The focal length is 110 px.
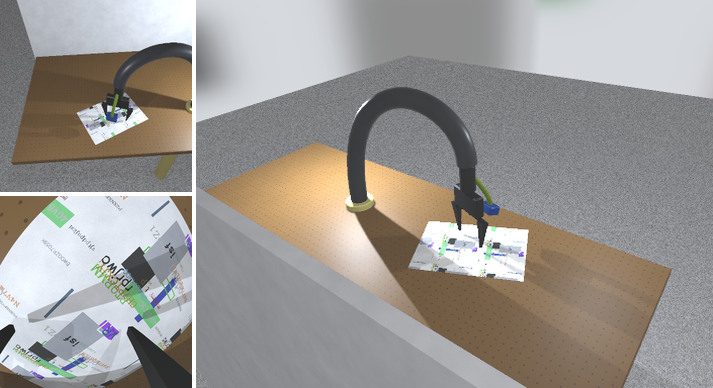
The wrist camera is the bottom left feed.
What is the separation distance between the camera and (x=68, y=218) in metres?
0.065

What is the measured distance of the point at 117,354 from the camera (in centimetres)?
11.3

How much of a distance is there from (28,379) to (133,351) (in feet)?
0.546

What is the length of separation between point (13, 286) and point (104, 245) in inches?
3.07

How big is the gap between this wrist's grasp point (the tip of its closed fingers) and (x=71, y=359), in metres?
0.050

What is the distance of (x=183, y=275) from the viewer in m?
0.094

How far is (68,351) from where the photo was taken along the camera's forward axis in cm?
10.2

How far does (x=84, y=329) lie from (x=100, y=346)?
0.093 feet

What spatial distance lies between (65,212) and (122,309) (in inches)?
3.46

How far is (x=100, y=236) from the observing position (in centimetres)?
7.3

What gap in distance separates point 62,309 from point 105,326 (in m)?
0.041

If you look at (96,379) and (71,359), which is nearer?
(71,359)

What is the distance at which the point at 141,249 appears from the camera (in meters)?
0.080

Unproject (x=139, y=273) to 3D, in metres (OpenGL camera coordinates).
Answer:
(0.035, 0.015, -0.086)

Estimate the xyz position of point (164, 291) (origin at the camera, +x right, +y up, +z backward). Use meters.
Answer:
(0.067, 0.001, -0.096)

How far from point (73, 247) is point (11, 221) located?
0.182 feet

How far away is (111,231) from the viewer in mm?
73

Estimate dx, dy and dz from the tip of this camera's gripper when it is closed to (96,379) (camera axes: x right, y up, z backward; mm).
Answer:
(25, -95, -47)

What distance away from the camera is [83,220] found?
0.067 m

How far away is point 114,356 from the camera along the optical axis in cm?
11.4

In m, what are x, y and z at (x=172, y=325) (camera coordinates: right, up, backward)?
(0.096, -0.040, -0.114)
